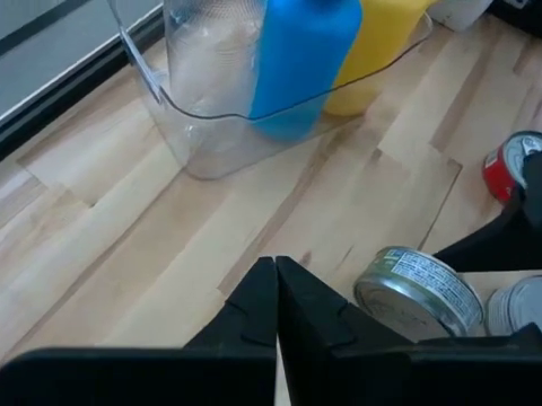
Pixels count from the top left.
- I'm trying to figure out if pixel (0, 81) or the yellow bottle located at (375, 51) is closer to the camera. Which?
- The yellow bottle located at (375, 51).
- What's the distance to pixel (10, 275) from the camera position?
- 273 millimetres.
- What's the range from the camera to the blue bottle located at (302, 62)?
- 284 millimetres.
- How far is the blue bottle located at (302, 62) located from pixel (254, 184)?
- 119 millimetres.
- Pixel (192, 297) vs pixel (254, 184): is the first one farther from the camera? Answer yes or no.
- No.
- Calculate the distance from pixel (192, 297) to the yellow bottle located at (375, 51).
- 259 millimetres.
- What is the depth value of pixel (255, 252)?
- 322 millimetres.
